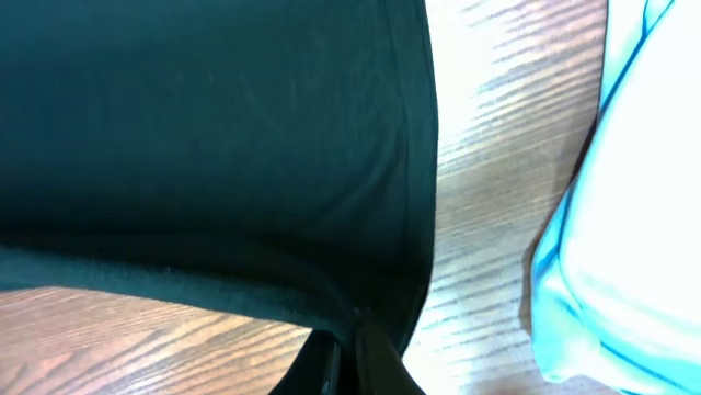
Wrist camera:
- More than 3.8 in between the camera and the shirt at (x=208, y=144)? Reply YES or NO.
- YES.
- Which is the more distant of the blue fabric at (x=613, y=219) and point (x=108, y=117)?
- Point (x=108, y=117).
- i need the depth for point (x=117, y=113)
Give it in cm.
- ~25.1 cm.
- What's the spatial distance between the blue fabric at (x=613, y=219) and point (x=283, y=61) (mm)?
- ~203 mm.
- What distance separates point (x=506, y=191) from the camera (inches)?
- ~8.1 in.
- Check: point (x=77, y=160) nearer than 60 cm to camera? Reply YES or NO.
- YES.
